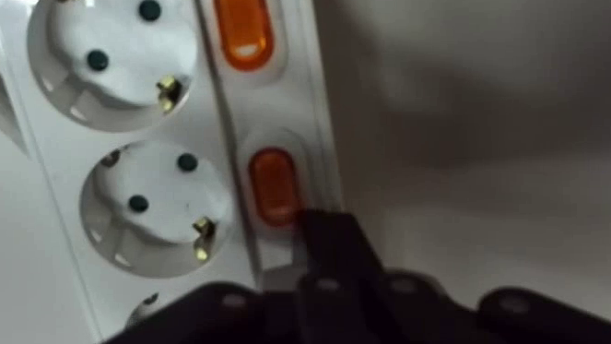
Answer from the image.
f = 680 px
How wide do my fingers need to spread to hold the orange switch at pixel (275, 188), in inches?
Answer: 0.5
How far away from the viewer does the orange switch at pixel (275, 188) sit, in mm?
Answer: 170
